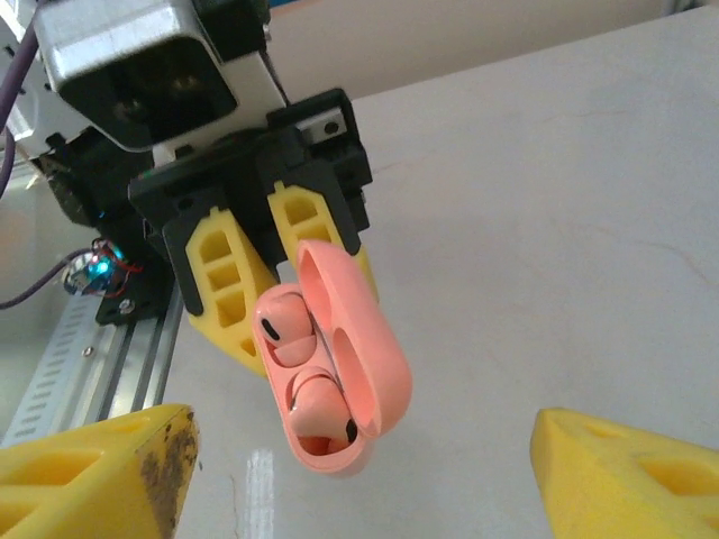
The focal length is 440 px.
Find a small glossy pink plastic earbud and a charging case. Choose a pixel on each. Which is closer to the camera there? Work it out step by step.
Small glossy pink plastic earbud: pixel (285, 320), depth: about 12.8 cm
Charging case: pixel (365, 362), depth: about 10.2 cm
Compare the depths: 10.2 < 12.8
Closer: charging case
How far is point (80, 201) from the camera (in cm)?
38.5
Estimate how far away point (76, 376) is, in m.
0.377
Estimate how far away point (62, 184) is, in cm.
37.5
